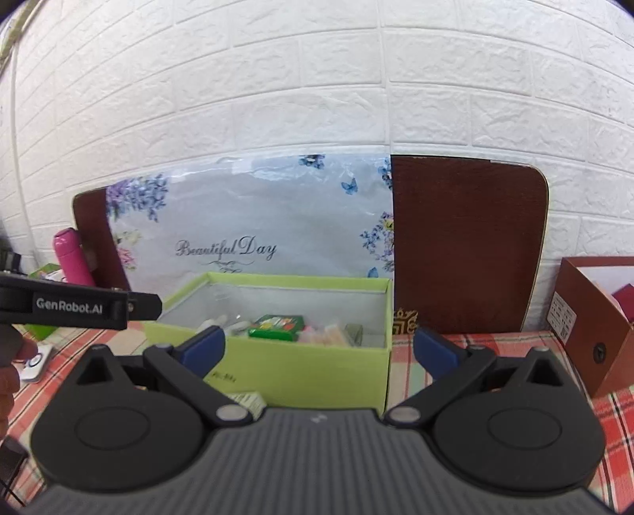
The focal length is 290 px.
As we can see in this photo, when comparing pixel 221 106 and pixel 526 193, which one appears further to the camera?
pixel 221 106

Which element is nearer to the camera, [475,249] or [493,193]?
[493,193]

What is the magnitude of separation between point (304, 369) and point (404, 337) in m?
0.192

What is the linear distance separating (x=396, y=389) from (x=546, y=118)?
15.42 inches

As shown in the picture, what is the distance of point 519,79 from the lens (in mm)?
254

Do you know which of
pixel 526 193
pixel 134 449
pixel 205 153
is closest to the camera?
pixel 134 449

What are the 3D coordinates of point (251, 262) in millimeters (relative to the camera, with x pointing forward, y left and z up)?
(409, 93, -8)

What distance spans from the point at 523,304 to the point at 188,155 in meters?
0.535

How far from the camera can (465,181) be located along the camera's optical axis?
309 mm

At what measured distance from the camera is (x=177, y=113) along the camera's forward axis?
36.7cm

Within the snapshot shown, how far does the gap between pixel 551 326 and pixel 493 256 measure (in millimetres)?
165

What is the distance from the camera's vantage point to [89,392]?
0.050 metres

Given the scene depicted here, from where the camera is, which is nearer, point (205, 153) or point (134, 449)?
point (134, 449)

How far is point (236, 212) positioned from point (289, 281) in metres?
0.119

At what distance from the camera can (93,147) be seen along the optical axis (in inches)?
16.54

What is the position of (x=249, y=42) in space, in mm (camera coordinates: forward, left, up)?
(308, 90, 283)

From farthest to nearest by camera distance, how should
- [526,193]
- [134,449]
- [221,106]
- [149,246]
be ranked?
1. [149,246]
2. [221,106]
3. [526,193]
4. [134,449]

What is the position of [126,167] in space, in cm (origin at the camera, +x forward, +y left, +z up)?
(42.2, 33.7, 15.6)

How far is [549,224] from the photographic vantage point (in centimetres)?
31.6

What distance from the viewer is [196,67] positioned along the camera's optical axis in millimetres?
332

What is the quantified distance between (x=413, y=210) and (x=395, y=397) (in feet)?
0.717

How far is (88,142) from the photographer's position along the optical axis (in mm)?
418

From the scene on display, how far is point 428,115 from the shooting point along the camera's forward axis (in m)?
0.306
